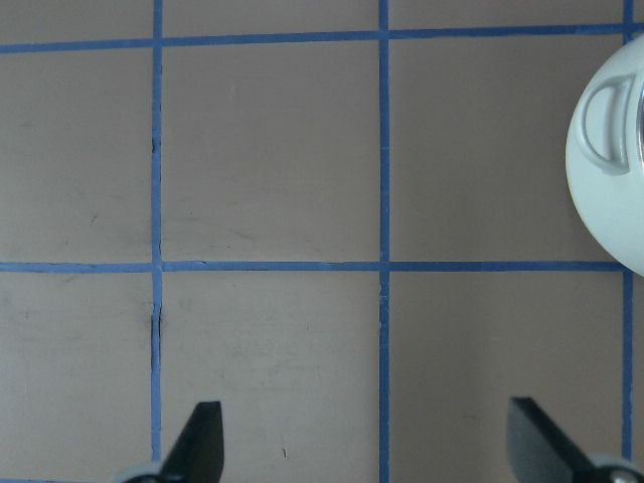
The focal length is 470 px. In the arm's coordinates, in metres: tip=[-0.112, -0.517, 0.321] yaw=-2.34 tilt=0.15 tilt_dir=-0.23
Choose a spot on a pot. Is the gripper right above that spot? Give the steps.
Pot: pixel (604, 180)
Going straight down, the gripper lands at: (360, 305)
Gap right in the picture ≈ 0.198 m
Gap up in the picture ≈ 0.111 m
Picture right, in the arm's axes = (cos(yaw), sin(yaw)) = (cos(-2.34), sin(-2.34)) = (-0.696, -0.718)
Picture up, in the arm's axes = (-sin(yaw), cos(yaw)) = (0.718, -0.696)
Move = gap right × picture right + gap up × picture up = 0.198 × (-0.696, -0.718) + 0.111 × (0.718, -0.696) = (-0.058, -0.219) m
Goal = tip + move = (-0.112, -0.517) + (-0.058, -0.219) = (-0.170, -0.736) m
Distance to move = √((-0.058)² + (-0.219)²) = 0.227 m
Lined up (within 0.02 m)? 0.227 ≥ 0.02, so no
